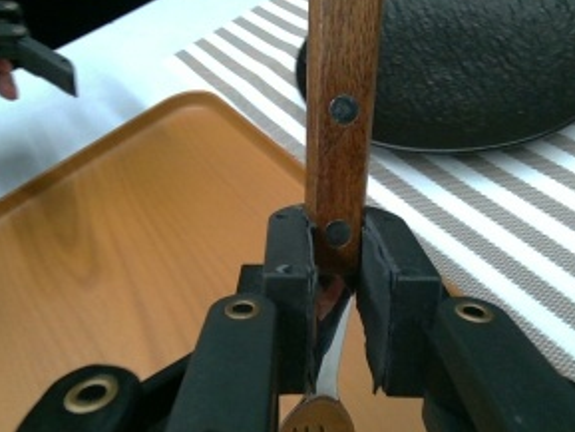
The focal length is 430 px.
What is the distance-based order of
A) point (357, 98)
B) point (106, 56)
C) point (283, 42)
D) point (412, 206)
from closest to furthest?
1. point (357, 98)
2. point (412, 206)
3. point (283, 42)
4. point (106, 56)

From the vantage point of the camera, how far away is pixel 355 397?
0.623 feet

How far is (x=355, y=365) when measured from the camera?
198 millimetres

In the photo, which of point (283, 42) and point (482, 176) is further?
point (283, 42)

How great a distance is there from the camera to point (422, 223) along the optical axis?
0.784 ft

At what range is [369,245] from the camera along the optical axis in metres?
0.087

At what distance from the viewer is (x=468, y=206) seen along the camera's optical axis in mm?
240

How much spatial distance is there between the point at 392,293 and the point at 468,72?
269 mm

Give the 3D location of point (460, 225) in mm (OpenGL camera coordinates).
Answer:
(94, -5, -233)

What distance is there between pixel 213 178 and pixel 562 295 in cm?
20.9

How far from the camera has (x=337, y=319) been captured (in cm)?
9.3

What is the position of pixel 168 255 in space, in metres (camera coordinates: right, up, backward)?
(-0.072, -0.024, -0.259)

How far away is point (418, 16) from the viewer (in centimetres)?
33.9

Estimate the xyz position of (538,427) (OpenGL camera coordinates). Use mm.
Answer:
(26, -22, -45)

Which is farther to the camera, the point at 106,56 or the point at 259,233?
the point at 106,56

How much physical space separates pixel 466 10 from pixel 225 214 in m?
0.245

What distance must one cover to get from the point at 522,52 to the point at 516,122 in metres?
0.077

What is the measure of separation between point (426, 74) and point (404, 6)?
0.277 feet

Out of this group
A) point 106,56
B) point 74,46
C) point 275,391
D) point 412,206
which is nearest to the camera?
point 275,391

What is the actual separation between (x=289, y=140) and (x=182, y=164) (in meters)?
0.078

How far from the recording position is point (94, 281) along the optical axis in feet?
0.849

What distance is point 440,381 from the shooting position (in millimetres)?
70

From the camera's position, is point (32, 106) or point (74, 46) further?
point (74, 46)
